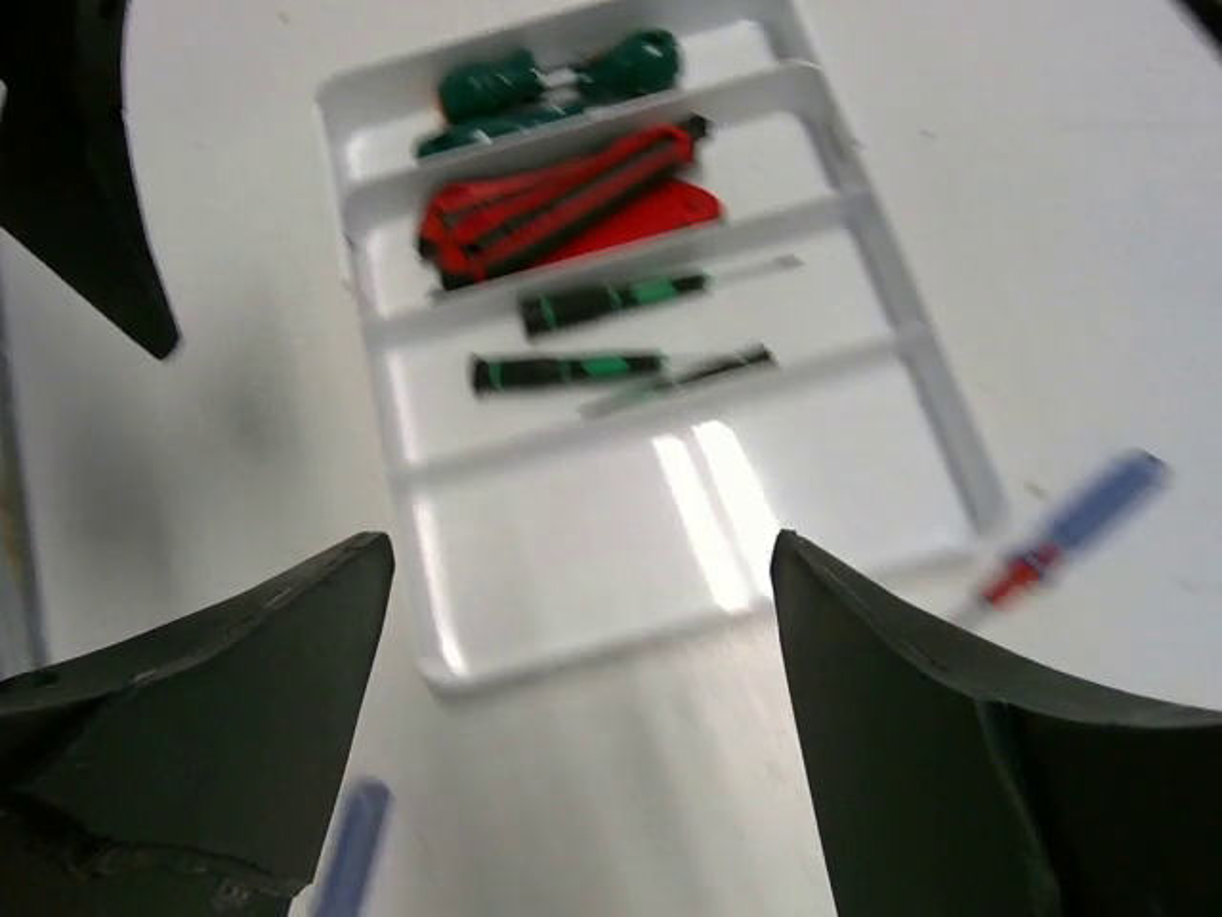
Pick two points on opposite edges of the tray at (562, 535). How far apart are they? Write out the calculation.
Actual span ~ 27.5 cm
Opposite edges: (373, 388), (897, 248)
Span in pixels = sqrt((897 - 373)**2 + (388 - 248)**2) = 542 px
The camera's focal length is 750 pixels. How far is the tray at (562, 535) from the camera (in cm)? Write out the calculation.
Distance from the camera = focal length * actual span / span in pixels = 750 * 27.5 / 542 = 38.1 cm
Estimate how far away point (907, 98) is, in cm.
42.2
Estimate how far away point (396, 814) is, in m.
0.33
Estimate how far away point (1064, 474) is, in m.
0.35
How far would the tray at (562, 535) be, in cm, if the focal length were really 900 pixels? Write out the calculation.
Distance from the camera = focal length * actual span / span in pixels = 900 * 27.5 / 542 = 45.7 cm
